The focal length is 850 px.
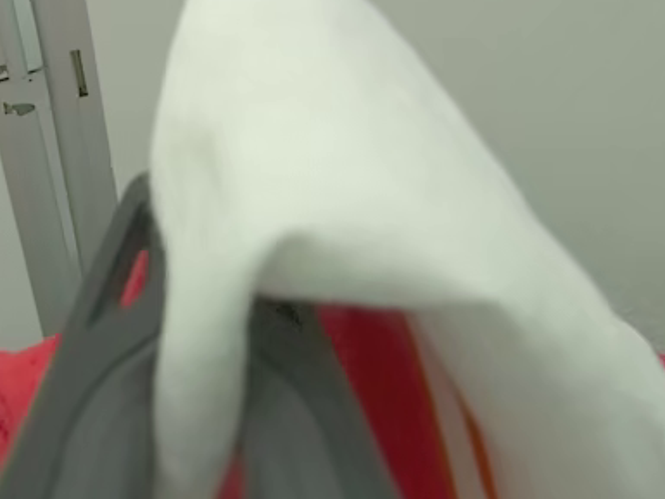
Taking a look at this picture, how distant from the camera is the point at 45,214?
586 millimetres

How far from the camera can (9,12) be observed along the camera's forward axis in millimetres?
518

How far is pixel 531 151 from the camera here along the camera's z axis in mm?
818

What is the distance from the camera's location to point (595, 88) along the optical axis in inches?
32.71

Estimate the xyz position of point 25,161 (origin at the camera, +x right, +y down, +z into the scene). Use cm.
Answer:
(-21.4, -6.1, 56.2)

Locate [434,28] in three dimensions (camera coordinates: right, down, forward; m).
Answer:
(0.083, -0.183, 0.705)

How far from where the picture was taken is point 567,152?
0.843 meters

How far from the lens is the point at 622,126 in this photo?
0.871 metres

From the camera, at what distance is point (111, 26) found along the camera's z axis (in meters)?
0.558

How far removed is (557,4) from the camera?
0.766 m

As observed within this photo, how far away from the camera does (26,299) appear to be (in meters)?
0.604
